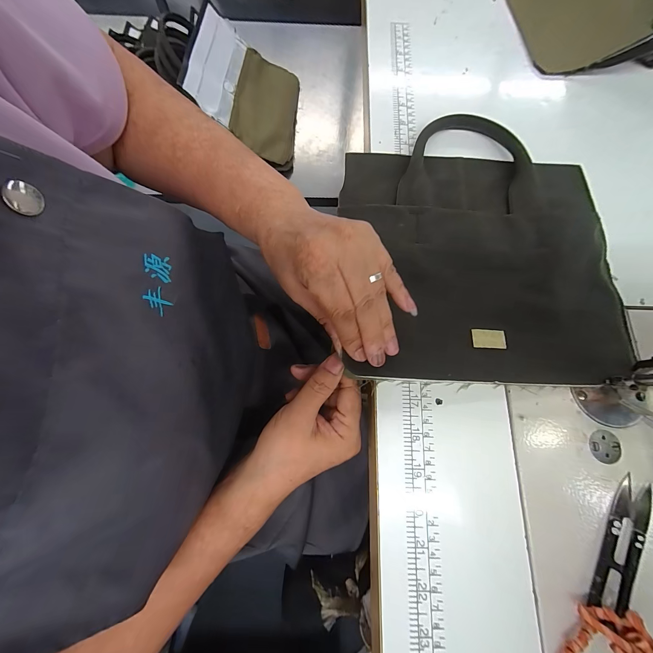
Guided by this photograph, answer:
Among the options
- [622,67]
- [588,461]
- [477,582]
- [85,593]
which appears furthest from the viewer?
[622,67]

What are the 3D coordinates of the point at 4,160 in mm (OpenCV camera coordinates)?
(-140, -72, 125)

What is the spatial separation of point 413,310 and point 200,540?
23.2 centimetres

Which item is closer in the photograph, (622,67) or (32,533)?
(32,533)

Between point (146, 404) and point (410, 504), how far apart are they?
18.9 cm

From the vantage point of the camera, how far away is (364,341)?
0.204m

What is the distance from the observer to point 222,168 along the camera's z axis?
22.5 centimetres

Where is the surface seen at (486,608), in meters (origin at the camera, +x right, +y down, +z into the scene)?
(0.107, 0.190, 0.193)

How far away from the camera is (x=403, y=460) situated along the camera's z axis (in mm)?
216

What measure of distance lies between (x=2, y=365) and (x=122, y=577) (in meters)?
0.135

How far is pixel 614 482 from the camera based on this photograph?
0.216 m

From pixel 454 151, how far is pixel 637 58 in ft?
0.775

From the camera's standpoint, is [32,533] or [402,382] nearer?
[32,533]

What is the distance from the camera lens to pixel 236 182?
8.86 inches

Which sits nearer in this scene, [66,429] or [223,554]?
[66,429]

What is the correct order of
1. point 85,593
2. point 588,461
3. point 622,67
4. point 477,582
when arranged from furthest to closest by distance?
1. point 622,67
2. point 588,461
3. point 477,582
4. point 85,593

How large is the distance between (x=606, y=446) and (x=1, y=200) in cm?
40.2

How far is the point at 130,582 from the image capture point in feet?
0.542

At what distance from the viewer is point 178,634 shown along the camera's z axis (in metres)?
0.755

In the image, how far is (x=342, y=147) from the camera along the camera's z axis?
62.1cm

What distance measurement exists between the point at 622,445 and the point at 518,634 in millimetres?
156

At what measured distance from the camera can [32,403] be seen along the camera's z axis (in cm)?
12.3

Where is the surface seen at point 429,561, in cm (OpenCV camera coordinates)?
(7.1, 16.3, 19.9)
